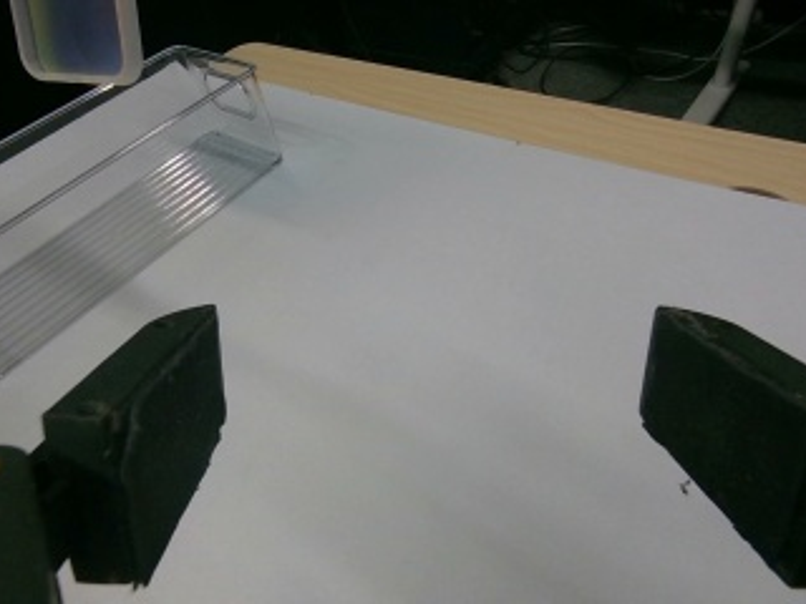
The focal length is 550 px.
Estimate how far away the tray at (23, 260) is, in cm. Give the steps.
Actual size ~ 12.0 cm
Edge pixels: (21, 132), (109, 291)
Apparent size = sqrt((109 - 21)**2 + (291 - 132)**2) = 182 px
Depth = focal length * actual size / apparent size = 550 * 12.0 / 182 = 36.3 cm
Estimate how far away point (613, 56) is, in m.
1.653
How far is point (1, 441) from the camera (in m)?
0.278
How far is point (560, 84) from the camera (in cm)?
160.6
